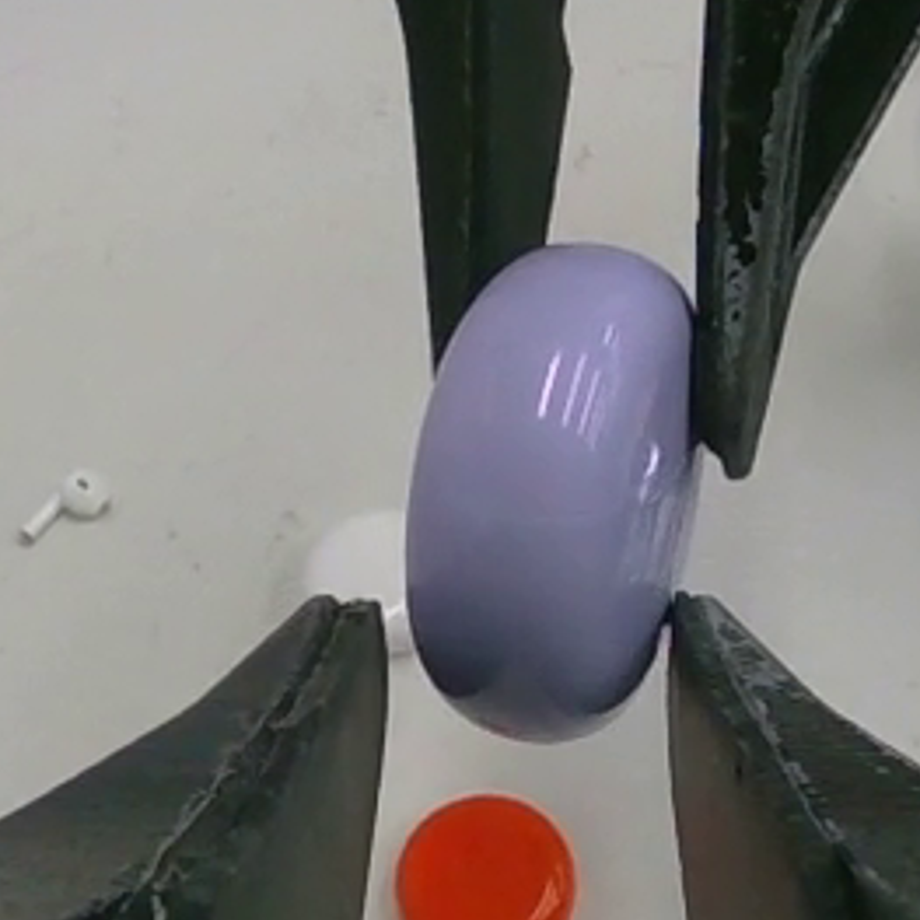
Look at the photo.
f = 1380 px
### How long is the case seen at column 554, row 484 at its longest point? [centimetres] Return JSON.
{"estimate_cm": 4.7}

